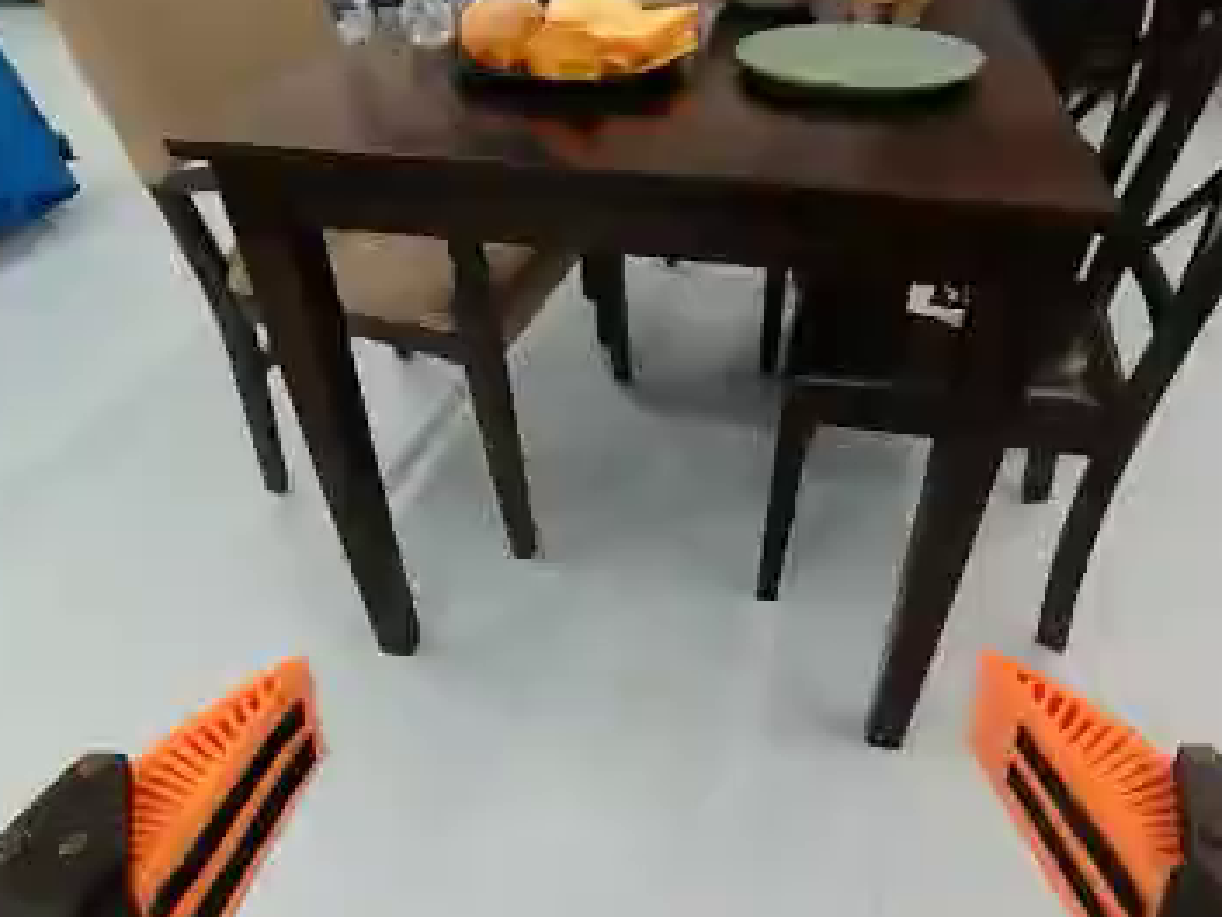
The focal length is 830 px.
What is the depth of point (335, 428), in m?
0.880
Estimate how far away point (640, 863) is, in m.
0.923
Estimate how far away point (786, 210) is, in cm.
62.9
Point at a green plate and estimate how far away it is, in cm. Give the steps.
Pixel: (859, 64)
Edge pixels: (741, 60), (984, 60)
Apparent span = 984 - 741 = 243 px
Actual span ≈ 25.0 cm
Distance = focal length * actual span / apparent span = 830 * 25.0 / 243 = 85.4 cm
